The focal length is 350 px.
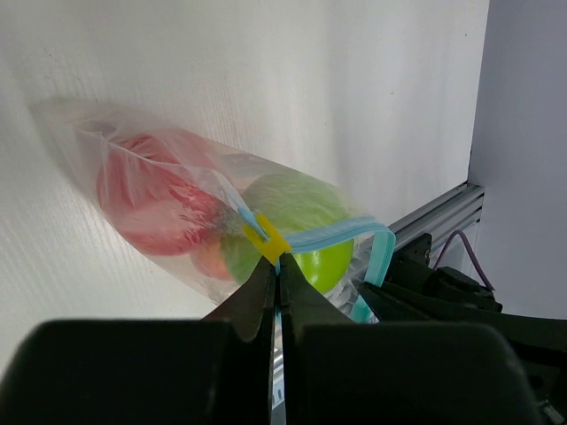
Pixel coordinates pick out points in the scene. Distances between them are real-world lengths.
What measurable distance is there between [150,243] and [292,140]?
19.0 centimetres

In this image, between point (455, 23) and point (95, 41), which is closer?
point (95, 41)

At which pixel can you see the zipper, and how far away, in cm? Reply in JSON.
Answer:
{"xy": [342, 233], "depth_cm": 17.1}

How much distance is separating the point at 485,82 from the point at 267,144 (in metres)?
0.507

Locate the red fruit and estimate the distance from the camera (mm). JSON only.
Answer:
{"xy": [151, 198], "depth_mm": 206}

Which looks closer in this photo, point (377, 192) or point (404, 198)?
point (377, 192)

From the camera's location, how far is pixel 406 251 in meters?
0.543

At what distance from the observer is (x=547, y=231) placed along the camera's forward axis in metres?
0.634

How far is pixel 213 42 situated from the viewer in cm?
27.0

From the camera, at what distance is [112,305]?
0.277 meters

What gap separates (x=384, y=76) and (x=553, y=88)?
0.347 meters

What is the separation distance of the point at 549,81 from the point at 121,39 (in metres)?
0.634

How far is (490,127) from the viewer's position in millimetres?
641

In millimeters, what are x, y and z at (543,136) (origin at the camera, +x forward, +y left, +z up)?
(584, -443, 135)

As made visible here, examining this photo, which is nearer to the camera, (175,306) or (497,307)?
(175,306)

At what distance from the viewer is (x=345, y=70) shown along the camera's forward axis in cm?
36.7

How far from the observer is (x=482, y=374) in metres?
0.030

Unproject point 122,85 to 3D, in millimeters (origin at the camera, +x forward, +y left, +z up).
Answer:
(238, 113, 91)

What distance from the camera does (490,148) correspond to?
2.146ft

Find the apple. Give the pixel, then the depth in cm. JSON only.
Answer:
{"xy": [306, 221], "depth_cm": 17.9}
